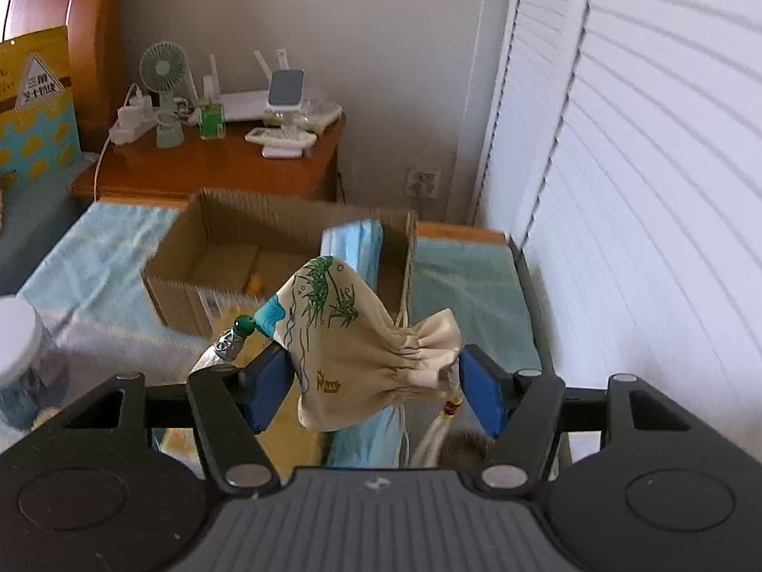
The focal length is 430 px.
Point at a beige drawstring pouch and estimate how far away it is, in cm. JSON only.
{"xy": [358, 364], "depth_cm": 13.0}
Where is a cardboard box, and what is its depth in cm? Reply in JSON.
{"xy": [225, 241], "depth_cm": 45.1}
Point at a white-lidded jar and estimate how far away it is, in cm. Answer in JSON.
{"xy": [13, 359], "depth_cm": 23.5}
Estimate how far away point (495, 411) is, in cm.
9.2
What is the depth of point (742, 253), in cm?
15.2
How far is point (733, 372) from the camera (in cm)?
14.7
